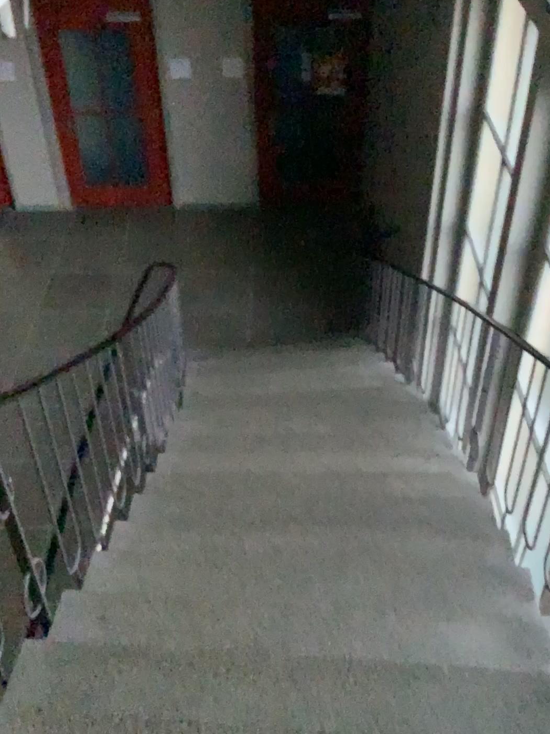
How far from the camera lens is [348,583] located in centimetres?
294

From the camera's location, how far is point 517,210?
14.0 ft

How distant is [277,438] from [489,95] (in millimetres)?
2297

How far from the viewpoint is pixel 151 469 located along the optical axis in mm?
4095

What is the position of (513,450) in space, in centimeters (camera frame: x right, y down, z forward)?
(129, 45, 450)

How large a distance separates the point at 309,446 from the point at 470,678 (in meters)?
2.23

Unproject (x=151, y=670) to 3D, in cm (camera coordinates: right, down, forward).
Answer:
(-35, 85, 234)

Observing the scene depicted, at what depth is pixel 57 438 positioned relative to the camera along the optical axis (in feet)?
9.22

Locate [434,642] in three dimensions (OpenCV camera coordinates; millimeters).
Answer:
(490, 845, 2548)

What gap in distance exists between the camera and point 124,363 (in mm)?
3850

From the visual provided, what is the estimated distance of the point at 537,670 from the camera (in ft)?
7.85

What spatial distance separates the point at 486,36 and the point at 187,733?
14.0 ft

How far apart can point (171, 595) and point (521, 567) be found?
1365 millimetres

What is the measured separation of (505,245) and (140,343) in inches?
77.2

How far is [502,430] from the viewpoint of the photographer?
467 centimetres

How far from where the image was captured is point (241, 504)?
3.68 meters

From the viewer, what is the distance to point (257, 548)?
3.23 meters
